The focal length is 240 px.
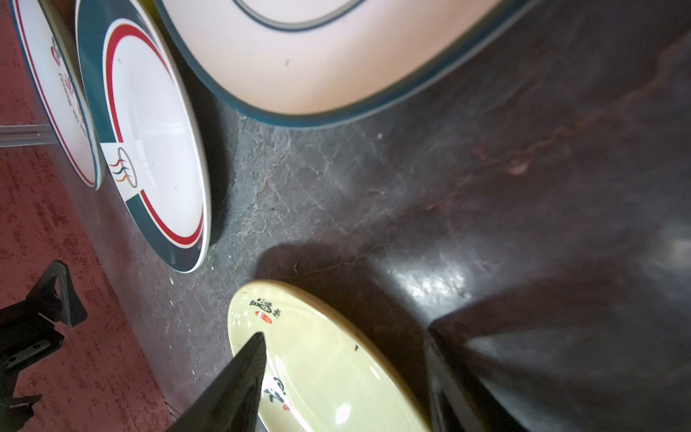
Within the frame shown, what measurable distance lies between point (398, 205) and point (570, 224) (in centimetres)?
4.6

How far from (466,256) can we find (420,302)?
0.027 metres

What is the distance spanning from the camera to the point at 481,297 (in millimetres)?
79

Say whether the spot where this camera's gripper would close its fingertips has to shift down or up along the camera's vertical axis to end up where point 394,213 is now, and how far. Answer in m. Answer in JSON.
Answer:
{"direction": "up", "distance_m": 0.049}

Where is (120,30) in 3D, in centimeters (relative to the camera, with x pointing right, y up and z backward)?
(-14.3, 10.9, -15.6)

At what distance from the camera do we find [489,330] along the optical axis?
0.080 m

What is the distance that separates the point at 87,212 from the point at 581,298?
0.737 m

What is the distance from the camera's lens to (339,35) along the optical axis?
74mm

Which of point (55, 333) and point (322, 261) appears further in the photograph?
point (55, 333)

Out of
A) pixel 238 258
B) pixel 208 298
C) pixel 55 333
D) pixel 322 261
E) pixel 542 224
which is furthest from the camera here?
pixel 55 333

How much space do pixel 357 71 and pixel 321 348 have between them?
0.113 meters

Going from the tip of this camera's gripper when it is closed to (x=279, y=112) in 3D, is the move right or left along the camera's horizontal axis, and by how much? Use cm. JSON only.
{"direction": "left", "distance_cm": 2.0}

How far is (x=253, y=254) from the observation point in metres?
0.155

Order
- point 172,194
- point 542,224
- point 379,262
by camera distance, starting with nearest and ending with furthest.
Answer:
point 542,224, point 379,262, point 172,194

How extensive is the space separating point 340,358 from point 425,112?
10.5 centimetres

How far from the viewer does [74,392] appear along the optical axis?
55.2 cm

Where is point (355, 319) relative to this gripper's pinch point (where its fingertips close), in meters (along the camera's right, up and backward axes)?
(0.008, 0.001, -0.023)

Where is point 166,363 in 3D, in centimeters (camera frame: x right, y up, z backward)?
(-33.5, -27.5, -46.1)

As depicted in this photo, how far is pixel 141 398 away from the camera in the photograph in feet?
2.039

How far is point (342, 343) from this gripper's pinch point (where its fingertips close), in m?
0.015

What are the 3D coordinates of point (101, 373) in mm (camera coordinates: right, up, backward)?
(-587, -373, -588)

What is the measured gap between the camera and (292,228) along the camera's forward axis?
0.410ft

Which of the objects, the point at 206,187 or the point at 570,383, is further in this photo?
the point at 206,187

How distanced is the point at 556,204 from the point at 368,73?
0.192 feet

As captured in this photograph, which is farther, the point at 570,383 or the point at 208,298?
the point at 208,298

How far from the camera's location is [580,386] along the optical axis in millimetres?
70

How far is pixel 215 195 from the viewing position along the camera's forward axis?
0.163 metres
